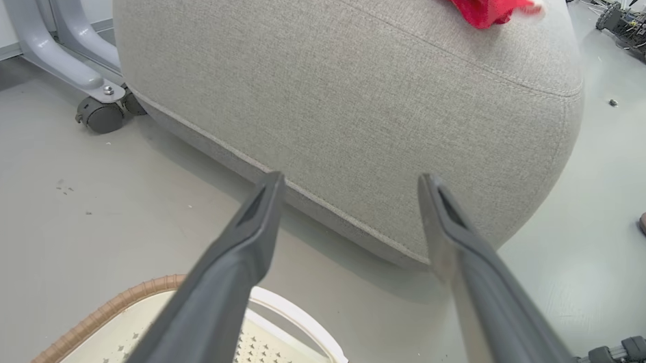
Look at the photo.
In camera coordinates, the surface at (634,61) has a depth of 169.0 centimeters.
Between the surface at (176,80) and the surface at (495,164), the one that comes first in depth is the surface at (495,164).
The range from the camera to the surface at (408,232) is 36.9 centimeters.
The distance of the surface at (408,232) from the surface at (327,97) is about 17.2 centimeters.
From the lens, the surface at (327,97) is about 31.9 centimeters away.
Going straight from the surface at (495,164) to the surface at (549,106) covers 6.6 centimeters.
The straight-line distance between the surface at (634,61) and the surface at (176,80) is 236.2 centimeters.
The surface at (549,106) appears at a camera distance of 27.3 centimeters.
